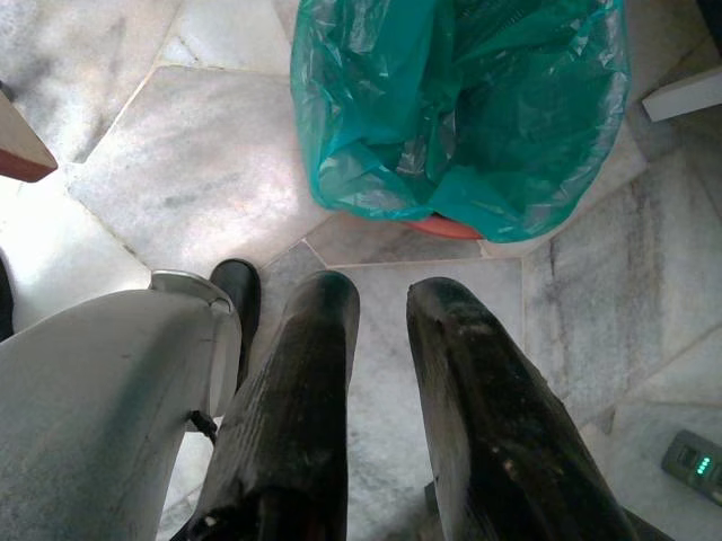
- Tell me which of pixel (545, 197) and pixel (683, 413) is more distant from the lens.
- Pixel (683, 413)
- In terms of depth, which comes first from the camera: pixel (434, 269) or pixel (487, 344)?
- Pixel (487, 344)
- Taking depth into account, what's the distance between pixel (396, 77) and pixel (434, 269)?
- 34.0 centimetres
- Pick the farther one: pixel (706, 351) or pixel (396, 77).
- Pixel (706, 351)
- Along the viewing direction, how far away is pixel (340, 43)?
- 31.7 centimetres
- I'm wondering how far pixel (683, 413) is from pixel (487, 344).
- 86.5 centimetres
